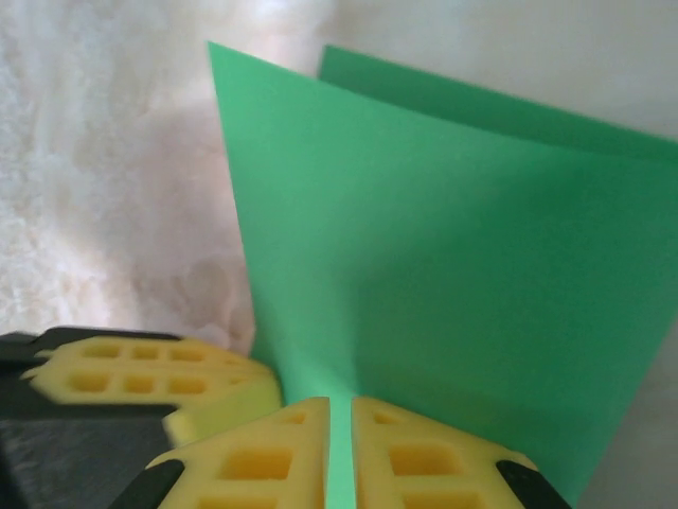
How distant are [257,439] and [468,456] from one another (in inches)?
1.36

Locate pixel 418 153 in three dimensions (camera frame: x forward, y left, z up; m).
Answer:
(0.086, -0.016, 0.022)

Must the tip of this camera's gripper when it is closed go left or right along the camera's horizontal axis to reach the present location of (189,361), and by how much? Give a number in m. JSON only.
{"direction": "left", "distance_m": 0.048}

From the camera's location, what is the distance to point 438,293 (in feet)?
0.289

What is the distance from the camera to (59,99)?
211 millimetres

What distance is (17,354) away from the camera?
0.350 feet

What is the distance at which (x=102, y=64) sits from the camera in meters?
0.177

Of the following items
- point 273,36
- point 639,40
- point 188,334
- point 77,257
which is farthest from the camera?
point 77,257

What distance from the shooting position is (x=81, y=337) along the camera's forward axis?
4.89 inches

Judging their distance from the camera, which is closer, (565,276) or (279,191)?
(565,276)

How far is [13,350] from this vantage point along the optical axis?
0.109m

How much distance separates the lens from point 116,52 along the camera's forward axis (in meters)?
0.167

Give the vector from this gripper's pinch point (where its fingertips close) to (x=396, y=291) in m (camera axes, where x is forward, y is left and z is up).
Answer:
(0.001, -0.012, 0.028)

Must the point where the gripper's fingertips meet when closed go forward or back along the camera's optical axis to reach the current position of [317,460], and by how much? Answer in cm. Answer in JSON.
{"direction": "back", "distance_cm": 2.9}

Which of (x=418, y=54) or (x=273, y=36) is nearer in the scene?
(x=418, y=54)

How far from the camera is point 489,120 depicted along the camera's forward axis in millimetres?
79

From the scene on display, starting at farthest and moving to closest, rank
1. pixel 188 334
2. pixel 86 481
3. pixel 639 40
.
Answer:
1. pixel 188 334
2. pixel 86 481
3. pixel 639 40

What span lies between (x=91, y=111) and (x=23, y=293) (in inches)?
7.63

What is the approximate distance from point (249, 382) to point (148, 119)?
0.108m

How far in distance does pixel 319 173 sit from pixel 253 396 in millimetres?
65

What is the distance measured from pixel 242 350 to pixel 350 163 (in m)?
0.077

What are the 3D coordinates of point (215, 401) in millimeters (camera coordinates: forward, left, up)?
(108, 32, -37)

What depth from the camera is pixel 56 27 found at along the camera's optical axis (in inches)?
7.90

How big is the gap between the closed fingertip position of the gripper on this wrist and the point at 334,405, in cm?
2.0

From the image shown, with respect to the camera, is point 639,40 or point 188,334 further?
point 188,334

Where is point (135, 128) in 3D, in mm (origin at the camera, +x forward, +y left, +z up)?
(166, 82, 52)

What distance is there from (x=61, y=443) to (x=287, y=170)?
8.1cm
